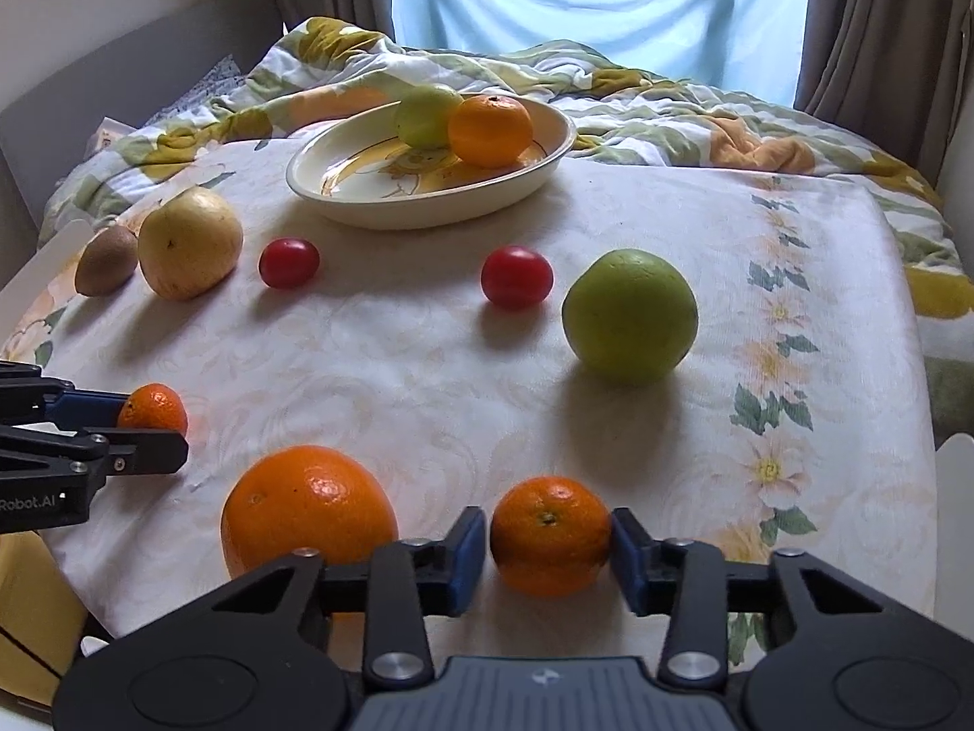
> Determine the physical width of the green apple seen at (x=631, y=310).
4.8 cm
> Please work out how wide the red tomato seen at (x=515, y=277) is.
3.2 cm
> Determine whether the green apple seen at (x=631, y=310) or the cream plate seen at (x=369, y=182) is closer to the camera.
the green apple
